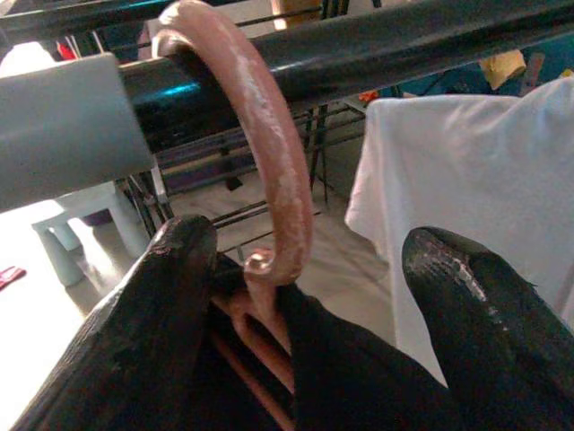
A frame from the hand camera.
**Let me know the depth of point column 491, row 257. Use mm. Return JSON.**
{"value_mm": 73}

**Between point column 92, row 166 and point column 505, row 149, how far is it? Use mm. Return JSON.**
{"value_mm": 289}

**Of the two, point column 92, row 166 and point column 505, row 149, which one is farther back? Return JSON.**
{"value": "point column 505, row 149"}

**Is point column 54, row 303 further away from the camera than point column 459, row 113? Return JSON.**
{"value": true}

